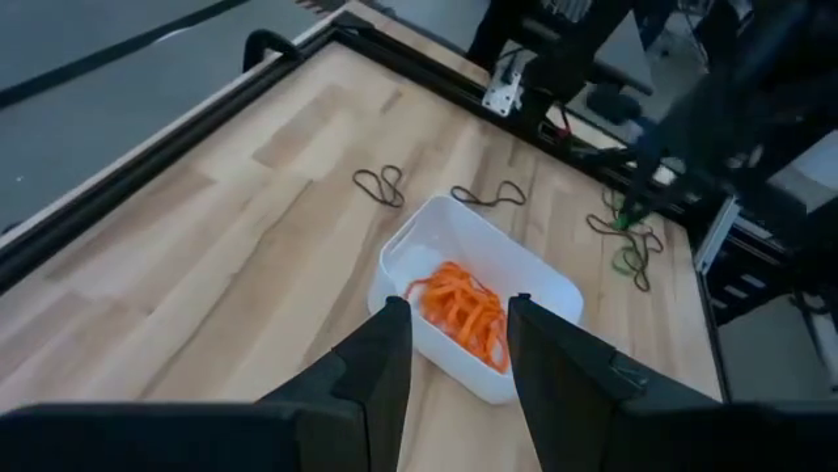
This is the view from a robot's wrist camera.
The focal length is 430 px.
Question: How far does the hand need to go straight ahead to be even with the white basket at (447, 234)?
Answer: 36.7 cm in the pointing direction.

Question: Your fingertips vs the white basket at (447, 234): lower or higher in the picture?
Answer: In the picture, the fingertips appear lower than the white basket at (447, 234).

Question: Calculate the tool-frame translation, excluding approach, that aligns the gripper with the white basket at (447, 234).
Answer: Shift 1.7 cm right and 10.5 cm down.

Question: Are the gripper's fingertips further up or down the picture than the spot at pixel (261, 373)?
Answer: In the picture, the gripper's fingertips appear further up.

